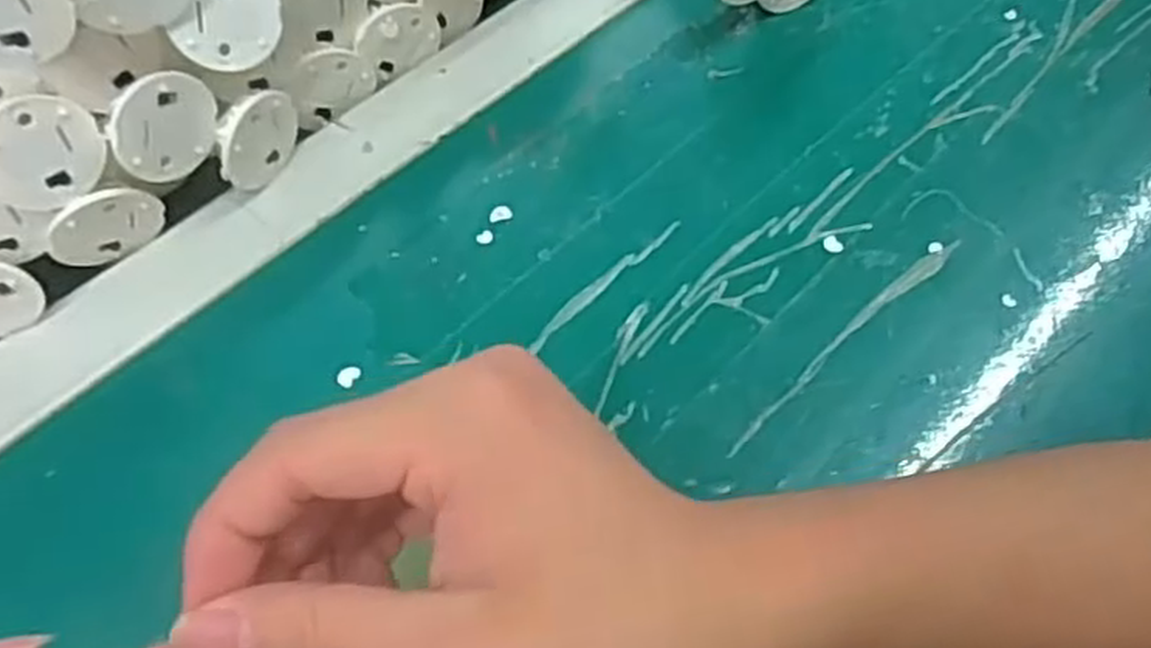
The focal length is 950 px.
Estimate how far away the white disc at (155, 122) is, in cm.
33.2
